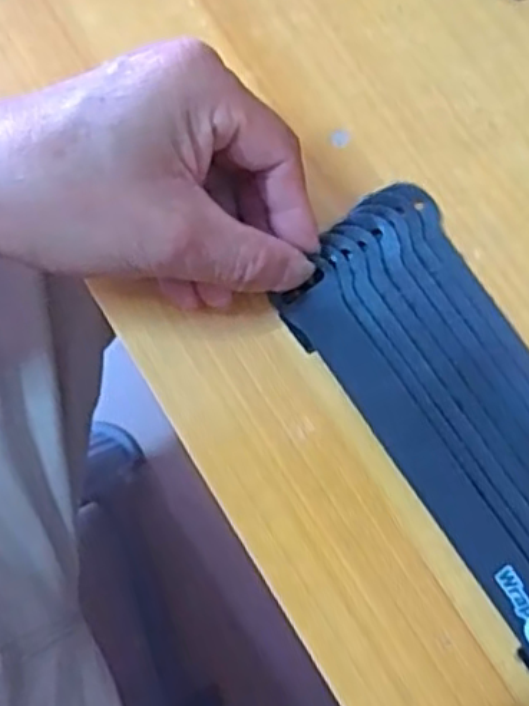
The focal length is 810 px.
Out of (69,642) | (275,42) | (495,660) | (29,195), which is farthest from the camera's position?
(69,642)

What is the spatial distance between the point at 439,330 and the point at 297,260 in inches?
2.33

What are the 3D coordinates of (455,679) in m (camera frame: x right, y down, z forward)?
(0.067, 0.112, 0.291)

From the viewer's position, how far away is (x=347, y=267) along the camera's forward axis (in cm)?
30.1

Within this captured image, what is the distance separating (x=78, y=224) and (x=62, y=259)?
0.041 ft

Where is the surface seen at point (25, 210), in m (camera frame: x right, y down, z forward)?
(-0.072, -0.044, 0.251)

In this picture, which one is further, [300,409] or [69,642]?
[69,642]

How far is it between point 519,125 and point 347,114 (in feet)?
0.229

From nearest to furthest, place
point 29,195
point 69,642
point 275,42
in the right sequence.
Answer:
point 29,195, point 275,42, point 69,642

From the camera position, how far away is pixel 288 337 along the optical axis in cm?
31.0

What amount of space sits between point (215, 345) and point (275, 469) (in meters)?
0.052

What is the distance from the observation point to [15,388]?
1.315 ft

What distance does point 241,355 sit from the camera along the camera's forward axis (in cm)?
31.3

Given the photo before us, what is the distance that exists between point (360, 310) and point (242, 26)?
13.2cm

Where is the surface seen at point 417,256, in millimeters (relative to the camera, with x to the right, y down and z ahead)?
(59, -37, 306)

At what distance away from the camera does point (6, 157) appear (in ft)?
0.808

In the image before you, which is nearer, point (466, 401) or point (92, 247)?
point (92, 247)

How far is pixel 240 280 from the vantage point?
28.2 centimetres

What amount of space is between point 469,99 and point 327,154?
0.204 feet

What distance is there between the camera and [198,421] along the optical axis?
0.313 m

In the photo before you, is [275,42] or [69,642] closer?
[275,42]

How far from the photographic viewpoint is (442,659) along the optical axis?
293mm

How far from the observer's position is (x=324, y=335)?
0.305m
